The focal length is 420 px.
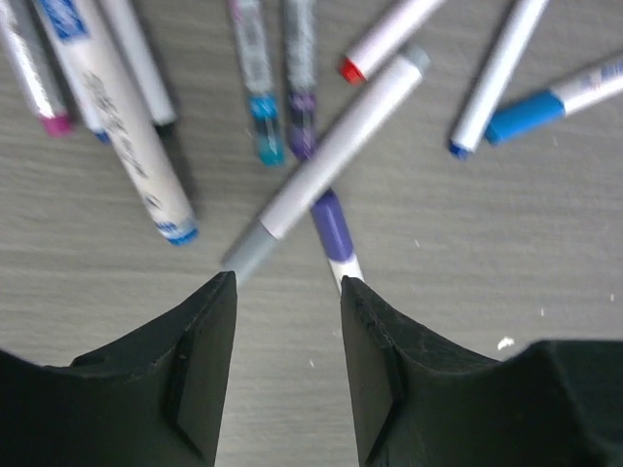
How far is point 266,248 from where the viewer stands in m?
0.181

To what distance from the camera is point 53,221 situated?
166 mm

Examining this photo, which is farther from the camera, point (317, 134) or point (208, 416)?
point (317, 134)

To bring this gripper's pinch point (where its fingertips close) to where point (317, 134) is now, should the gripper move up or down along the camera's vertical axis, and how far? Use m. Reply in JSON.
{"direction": "up", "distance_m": 0.059}

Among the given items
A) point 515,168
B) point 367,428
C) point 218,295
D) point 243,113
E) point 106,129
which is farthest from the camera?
point 515,168

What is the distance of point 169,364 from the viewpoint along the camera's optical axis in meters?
0.072

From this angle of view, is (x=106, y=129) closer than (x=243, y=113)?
Yes

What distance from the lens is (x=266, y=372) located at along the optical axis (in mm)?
224

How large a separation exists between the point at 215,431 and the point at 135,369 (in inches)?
2.32

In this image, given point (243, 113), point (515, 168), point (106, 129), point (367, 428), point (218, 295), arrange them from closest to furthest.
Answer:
1. point (367, 428)
2. point (218, 295)
3. point (106, 129)
4. point (243, 113)
5. point (515, 168)

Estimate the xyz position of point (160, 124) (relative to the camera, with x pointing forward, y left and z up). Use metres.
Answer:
(0.152, 0.056, 0.040)

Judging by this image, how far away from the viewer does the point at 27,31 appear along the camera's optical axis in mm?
132

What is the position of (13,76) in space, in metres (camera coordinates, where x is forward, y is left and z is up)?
(0.142, 0.105, 0.055)

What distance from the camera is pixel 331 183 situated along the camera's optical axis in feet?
0.606

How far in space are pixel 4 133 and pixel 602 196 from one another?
0.270 metres

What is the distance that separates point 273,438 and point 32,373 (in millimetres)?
236

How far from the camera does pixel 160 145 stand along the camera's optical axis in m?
0.152

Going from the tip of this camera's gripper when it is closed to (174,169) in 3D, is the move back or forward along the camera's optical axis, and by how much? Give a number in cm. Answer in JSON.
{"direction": "forward", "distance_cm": 1.9}

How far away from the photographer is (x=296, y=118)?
6.38 inches

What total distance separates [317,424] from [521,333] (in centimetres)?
13.2

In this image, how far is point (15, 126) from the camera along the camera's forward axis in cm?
14.9

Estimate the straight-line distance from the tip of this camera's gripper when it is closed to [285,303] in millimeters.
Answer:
60

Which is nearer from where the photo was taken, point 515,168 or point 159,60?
point 159,60

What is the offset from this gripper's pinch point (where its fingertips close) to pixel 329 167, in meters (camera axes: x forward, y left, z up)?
(0.022, -0.016, 0.045)

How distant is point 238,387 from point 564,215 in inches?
7.55

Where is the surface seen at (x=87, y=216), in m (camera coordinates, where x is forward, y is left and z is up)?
(0.168, 0.092, 0.007)

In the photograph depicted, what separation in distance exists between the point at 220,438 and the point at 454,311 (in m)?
0.151
